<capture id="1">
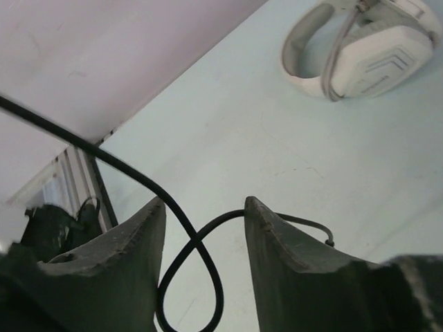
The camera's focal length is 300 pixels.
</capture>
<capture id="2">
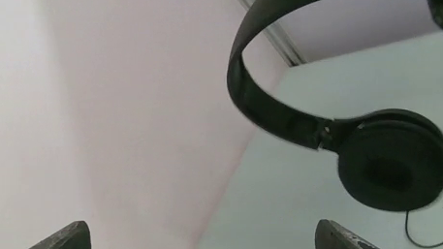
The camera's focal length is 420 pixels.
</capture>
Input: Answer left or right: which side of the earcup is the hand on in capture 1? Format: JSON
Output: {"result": "left"}
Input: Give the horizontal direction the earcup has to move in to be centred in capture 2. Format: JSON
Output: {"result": "left"}
